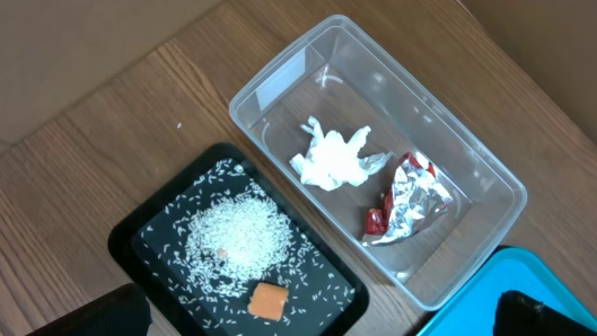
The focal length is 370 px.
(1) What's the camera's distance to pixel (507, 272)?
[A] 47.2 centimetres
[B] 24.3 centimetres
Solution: A
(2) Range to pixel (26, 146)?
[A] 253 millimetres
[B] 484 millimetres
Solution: B
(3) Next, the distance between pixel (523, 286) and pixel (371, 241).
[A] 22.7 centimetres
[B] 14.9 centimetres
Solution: A
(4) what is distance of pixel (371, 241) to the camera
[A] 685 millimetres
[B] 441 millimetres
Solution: B
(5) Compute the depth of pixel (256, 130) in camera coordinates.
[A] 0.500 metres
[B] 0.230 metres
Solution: A
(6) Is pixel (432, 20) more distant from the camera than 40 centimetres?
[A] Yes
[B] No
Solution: A
